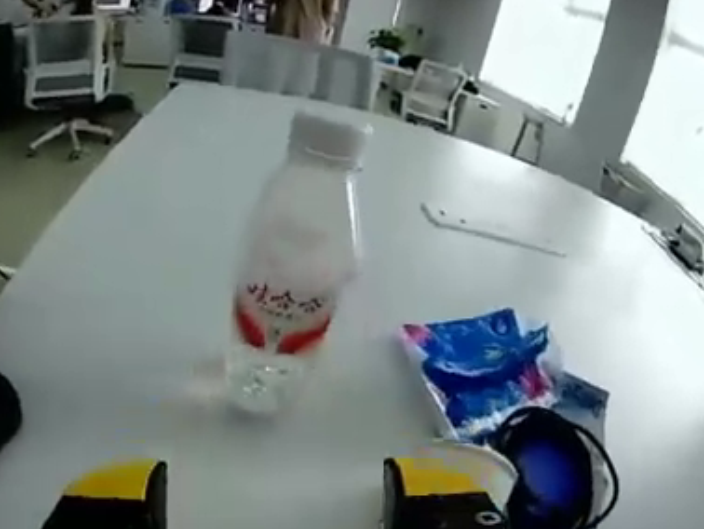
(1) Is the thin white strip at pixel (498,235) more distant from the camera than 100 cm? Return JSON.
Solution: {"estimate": false}
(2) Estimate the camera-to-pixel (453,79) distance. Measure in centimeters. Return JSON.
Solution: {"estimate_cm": 307.9}
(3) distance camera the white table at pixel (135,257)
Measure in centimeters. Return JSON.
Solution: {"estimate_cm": 29.5}
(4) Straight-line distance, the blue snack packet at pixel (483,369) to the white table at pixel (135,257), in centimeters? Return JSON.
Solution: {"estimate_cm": 29.2}
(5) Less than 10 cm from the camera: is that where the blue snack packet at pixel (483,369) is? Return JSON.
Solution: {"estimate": false}
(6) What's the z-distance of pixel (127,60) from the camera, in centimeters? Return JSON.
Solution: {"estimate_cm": 381.3}
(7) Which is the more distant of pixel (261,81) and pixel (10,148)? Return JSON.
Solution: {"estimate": "pixel (10,148)"}
